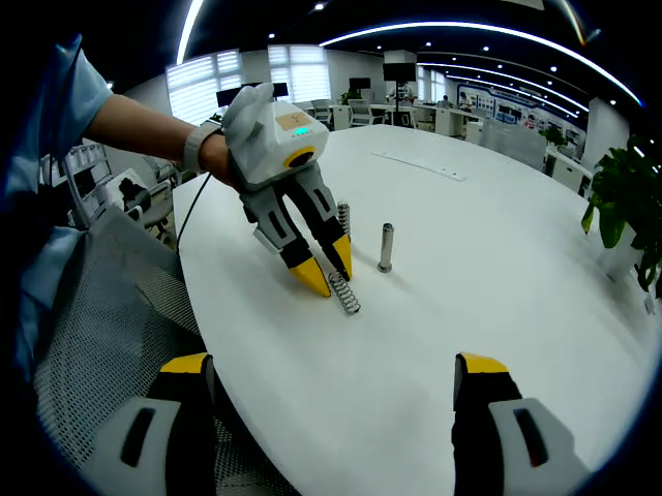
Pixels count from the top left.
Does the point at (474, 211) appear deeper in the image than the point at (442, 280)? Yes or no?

Yes

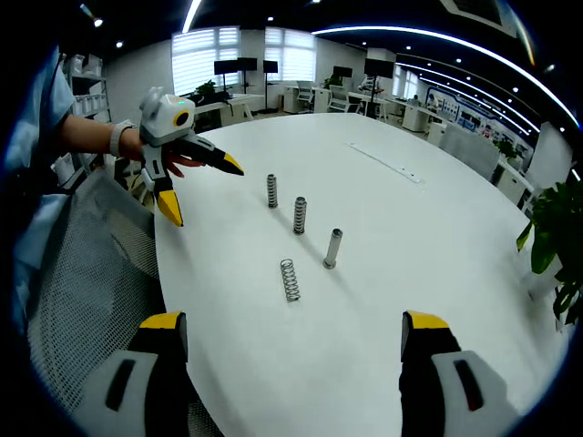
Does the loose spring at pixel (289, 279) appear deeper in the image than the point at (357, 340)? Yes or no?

Yes

